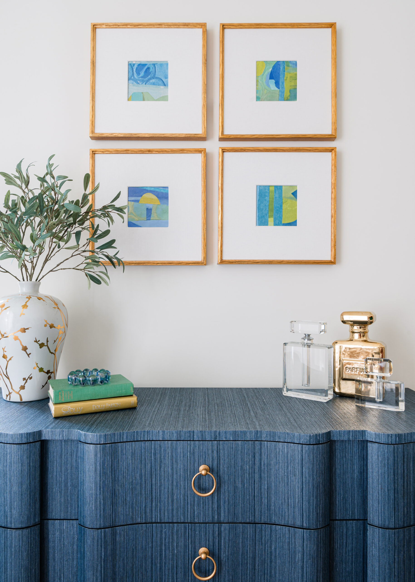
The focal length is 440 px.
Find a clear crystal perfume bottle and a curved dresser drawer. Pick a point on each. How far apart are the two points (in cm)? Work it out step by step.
Clear crystal perfume bottle: pixel (308, 364), depth ≈ 113.9 cm
Curved dresser drawer: pixel (233, 474), depth ≈ 92.5 cm
Difference across the image ≈ 28.6 cm
Depth difference = 113.9 - 92.5 = 21.4 cm
Straight-line distance = √(difference across the image² + depth difference²) = √(28.6² + 21.4²) = 35.7 cm
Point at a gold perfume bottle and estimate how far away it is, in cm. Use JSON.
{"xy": [354, 352], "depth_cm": 116.1}
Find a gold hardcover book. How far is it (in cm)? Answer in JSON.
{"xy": [92, 406], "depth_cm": 102.2}
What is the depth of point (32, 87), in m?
1.31
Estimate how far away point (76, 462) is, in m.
0.94
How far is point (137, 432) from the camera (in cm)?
92.2
